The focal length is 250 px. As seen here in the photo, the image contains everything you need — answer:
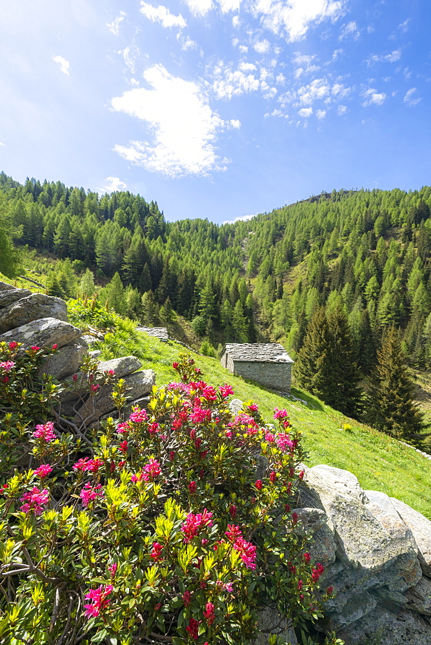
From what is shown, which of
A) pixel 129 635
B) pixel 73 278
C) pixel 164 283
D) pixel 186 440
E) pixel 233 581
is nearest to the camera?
pixel 129 635

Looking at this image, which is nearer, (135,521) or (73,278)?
(135,521)

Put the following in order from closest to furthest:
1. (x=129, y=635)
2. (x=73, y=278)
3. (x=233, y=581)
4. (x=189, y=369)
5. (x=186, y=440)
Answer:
(x=129, y=635) → (x=233, y=581) → (x=186, y=440) → (x=189, y=369) → (x=73, y=278)

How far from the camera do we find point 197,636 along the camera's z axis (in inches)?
88.0

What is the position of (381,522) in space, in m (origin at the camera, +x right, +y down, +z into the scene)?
(3.40, 4.10, 5.05)

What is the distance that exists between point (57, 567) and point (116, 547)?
1.81 ft

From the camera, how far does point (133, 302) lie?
6078 centimetres

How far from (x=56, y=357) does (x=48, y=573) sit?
3.86 meters

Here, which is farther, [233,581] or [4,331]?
[4,331]

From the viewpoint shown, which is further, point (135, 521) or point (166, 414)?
point (166, 414)

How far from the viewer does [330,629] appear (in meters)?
4.20

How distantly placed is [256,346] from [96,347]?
19.5m

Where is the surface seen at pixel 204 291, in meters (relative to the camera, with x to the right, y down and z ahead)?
(-3.16, -9.27, 73.25)

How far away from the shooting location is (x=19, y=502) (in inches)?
131

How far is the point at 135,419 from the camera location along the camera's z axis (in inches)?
158

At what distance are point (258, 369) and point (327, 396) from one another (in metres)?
13.0

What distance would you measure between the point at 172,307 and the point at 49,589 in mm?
75826

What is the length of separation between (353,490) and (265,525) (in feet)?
9.29

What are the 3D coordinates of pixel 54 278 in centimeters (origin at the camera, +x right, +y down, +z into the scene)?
(-2469, -668, 3791)

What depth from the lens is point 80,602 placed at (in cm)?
250

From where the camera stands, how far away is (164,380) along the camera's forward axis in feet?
29.7

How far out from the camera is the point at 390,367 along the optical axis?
28.0 metres

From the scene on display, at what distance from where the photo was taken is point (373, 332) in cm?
6894
